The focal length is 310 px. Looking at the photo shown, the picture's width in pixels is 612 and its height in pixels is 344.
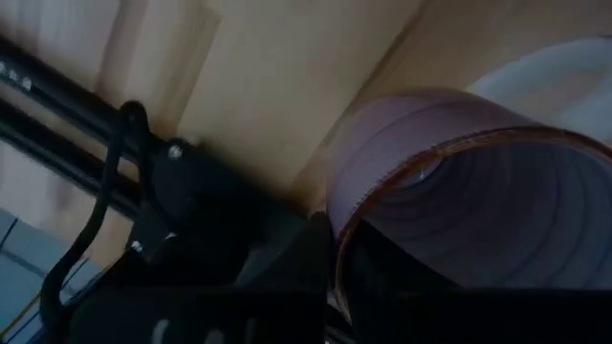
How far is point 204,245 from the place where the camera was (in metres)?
0.192

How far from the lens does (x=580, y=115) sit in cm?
17.6

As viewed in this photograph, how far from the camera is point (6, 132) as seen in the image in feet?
0.817

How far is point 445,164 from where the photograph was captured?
168 mm

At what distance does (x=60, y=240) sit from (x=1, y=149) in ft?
0.345

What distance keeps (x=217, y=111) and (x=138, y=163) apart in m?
0.082

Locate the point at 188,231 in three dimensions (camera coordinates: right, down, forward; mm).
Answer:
(-84, 39, 216)

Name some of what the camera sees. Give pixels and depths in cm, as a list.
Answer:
- purple mug (459, 191): 15.4 cm

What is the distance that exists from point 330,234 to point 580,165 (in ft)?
0.298

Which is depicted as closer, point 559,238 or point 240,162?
point 559,238

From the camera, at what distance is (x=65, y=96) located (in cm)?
22.7

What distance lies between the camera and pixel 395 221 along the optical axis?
156mm

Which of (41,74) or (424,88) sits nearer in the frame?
(424,88)

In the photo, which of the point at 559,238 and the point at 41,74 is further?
the point at 41,74

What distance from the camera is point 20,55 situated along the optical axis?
0.226 meters

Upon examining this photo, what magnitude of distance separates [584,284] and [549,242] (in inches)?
0.66

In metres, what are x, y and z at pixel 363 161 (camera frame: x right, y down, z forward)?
(0.018, -0.004, 0.100)

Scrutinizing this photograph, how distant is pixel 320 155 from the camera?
0.221m
